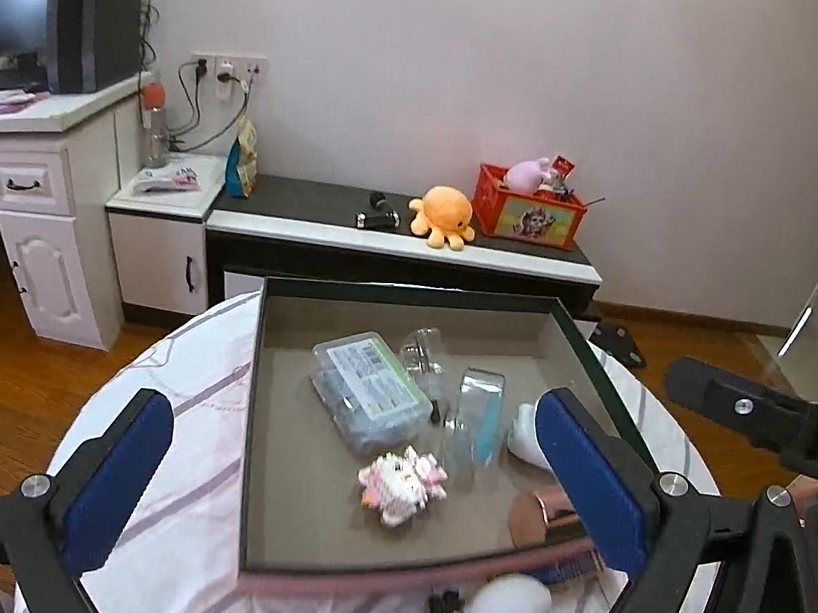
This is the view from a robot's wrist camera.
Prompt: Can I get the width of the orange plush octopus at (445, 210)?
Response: Just about 164 mm.

